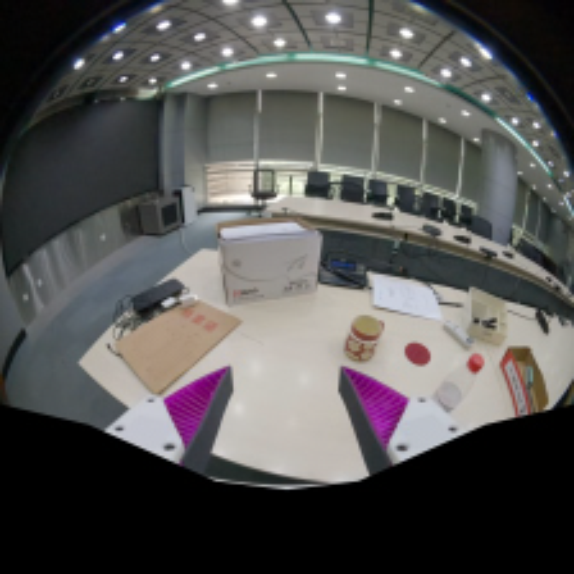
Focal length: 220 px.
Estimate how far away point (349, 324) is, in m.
0.667
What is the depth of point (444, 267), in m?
2.898
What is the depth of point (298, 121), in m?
4.056
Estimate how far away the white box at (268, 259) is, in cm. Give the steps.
True size ≈ 31.4 cm
Opposite edges: (220, 266), (319, 252)
Size in pixels = √((319 - 220)² + (266 - 252)²) = 100 px
Depth = focal length × true size / size in pixels = 220 × 31.4 / 100 = 69.1 cm
